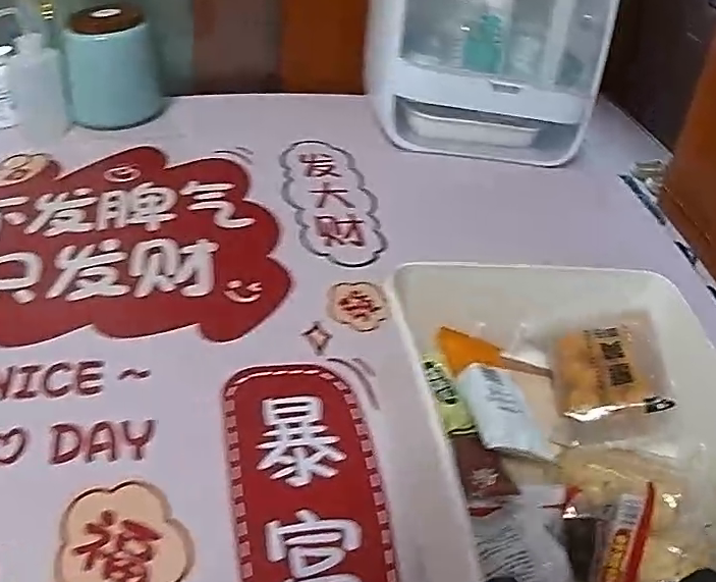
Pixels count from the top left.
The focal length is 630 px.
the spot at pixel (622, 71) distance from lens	302.7 centimetres
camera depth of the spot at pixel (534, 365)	46.1 centimetres
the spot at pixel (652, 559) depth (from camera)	31.1 centimetres
